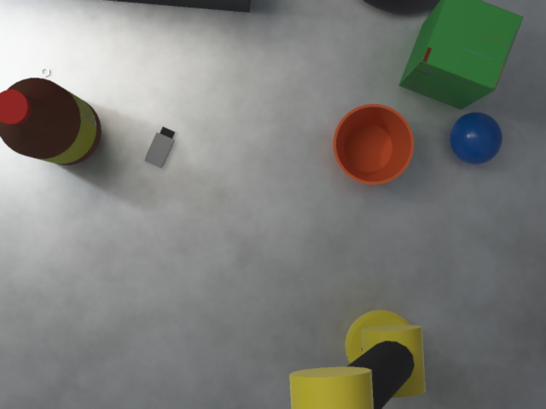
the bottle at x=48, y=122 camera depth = 3.9ft
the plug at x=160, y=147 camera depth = 4.6ft
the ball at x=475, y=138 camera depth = 4.4ft
